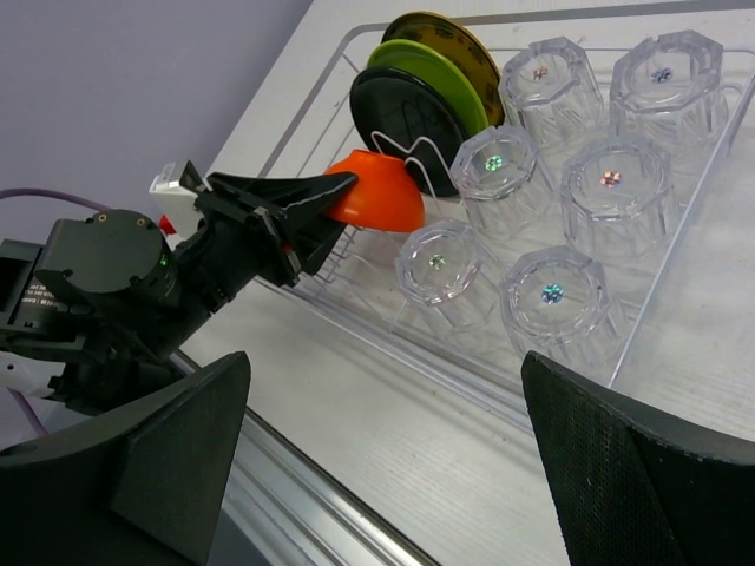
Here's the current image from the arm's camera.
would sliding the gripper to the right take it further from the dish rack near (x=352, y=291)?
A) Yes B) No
A) Yes
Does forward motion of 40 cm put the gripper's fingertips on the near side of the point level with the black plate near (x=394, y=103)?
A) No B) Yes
A) No
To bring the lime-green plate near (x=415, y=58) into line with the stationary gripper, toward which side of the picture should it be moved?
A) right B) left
B) left
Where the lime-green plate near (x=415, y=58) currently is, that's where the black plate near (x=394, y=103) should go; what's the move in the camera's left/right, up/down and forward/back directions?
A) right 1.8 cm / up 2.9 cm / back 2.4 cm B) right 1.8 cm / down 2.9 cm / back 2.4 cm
A) right 1.8 cm / up 2.9 cm / back 2.4 cm
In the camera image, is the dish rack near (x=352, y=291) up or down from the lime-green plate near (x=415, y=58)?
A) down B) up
A) down
